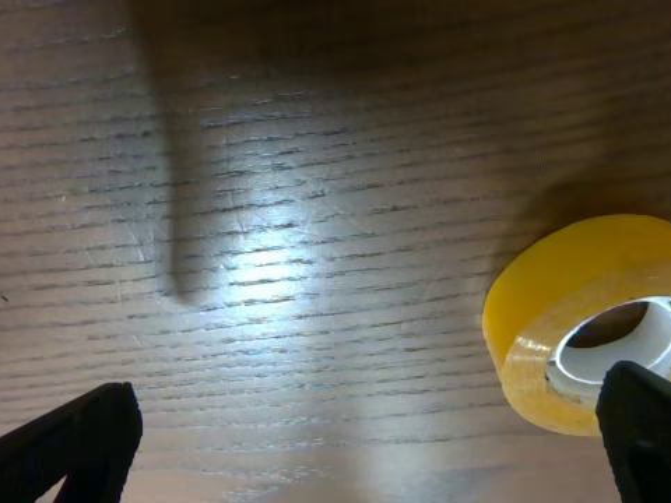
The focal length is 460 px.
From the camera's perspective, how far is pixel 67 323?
0.120m

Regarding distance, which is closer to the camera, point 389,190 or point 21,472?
point 21,472

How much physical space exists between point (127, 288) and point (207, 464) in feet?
0.237

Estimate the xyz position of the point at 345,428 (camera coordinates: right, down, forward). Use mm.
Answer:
(3, 55, 141)

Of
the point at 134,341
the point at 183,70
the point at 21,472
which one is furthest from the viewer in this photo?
the point at 134,341

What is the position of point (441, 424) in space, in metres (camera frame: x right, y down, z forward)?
(0.033, 0.054, 0.139)

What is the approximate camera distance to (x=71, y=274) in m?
0.112

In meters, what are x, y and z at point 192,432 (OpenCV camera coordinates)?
(-0.044, 0.056, 0.142)

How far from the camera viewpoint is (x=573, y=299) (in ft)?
0.301

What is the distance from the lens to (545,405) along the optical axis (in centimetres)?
10.8

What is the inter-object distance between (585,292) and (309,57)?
72 mm

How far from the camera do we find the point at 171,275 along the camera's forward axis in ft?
0.366

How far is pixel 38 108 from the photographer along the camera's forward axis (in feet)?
0.300

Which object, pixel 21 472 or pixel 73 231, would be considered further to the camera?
pixel 73 231

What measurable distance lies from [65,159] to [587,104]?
108 mm

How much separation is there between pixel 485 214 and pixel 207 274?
0.067 metres

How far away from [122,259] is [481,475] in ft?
0.439

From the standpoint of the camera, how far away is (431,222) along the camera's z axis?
0.103 metres

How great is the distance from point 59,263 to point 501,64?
0.353 feet

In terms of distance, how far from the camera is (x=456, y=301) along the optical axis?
0.376ft

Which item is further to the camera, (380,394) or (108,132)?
(380,394)

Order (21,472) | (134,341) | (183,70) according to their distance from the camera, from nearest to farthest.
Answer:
(21,472) < (183,70) < (134,341)

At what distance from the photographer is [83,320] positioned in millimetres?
119
